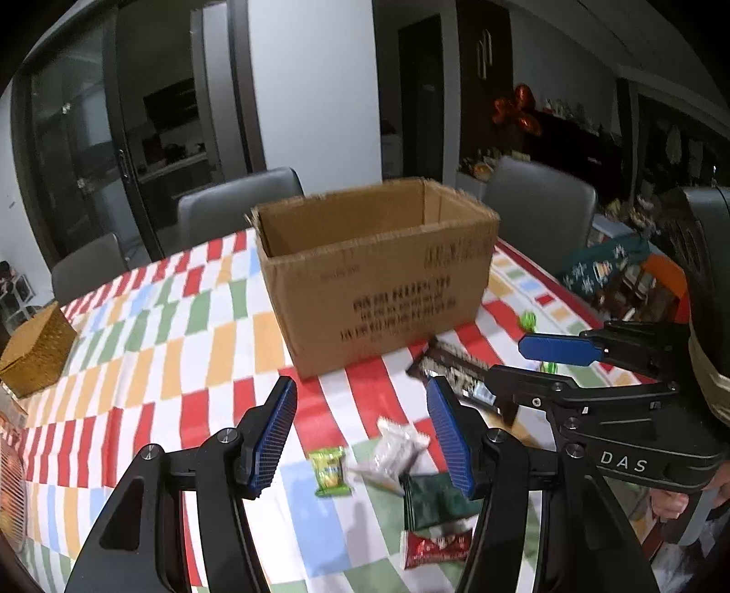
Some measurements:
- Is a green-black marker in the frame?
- No
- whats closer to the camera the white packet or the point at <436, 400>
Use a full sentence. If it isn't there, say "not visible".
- The nearer to the camera, of the white packet and the point at <436, 400>, is the point at <436, 400>.
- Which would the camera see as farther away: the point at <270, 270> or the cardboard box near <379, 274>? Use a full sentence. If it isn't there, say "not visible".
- Of the point at <270, 270> and the cardboard box near <379, 274>, the camera is farther from the cardboard box near <379, 274>.
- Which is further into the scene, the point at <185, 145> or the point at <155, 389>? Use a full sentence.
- From the camera's viewpoint, the farther of the point at <185, 145> and the point at <155, 389> is the point at <185, 145>.
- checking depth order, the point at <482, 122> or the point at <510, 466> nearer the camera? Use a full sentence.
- Of the point at <482, 122> and the point at <510, 466>, nearest the camera position is the point at <510, 466>.
